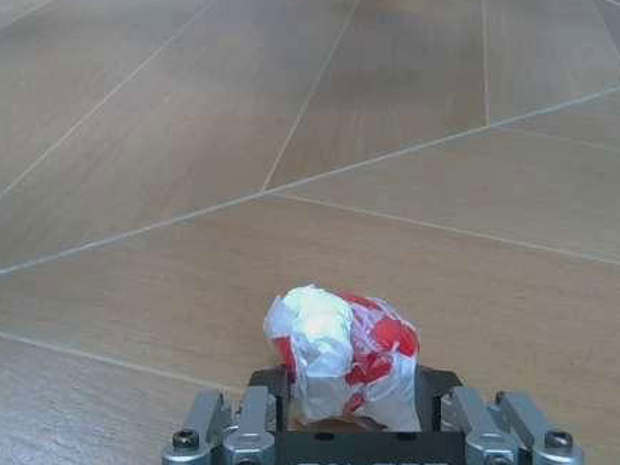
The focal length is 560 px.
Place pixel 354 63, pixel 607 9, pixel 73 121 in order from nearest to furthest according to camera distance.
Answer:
1. pixel 73 121
2. pixel 354 63
3. pixel 607 9

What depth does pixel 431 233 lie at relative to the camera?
1.074ft

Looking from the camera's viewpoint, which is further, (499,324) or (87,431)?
(499,324)

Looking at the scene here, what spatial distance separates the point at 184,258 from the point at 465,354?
0.15m

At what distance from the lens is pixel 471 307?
0.28 metres

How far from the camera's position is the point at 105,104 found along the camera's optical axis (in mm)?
412

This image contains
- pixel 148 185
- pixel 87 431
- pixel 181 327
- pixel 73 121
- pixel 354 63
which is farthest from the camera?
pixel 354 63

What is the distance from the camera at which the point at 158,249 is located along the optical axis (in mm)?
300

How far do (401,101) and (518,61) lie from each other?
16.1cm

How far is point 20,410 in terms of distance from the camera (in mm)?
223

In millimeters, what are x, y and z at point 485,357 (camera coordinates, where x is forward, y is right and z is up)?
(260, 83, -60)

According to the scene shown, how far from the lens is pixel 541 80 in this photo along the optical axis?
1.664 ft

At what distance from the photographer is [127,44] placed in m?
0.49

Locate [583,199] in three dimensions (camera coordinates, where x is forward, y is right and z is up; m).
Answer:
(0.366, 0.182, 0.022)

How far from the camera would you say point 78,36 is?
1.635 ft

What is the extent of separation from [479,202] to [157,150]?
214 mm

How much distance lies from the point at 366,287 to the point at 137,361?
11.8 cm

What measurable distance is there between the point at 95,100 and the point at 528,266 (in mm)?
322

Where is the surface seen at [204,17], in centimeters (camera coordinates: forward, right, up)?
(55.4, -10.4, 21.0)

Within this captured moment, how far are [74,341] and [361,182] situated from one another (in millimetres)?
197

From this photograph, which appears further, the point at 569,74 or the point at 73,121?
the point at 569,74

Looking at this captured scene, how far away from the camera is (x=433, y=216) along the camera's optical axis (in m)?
0.34

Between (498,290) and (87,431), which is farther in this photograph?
(498,290)
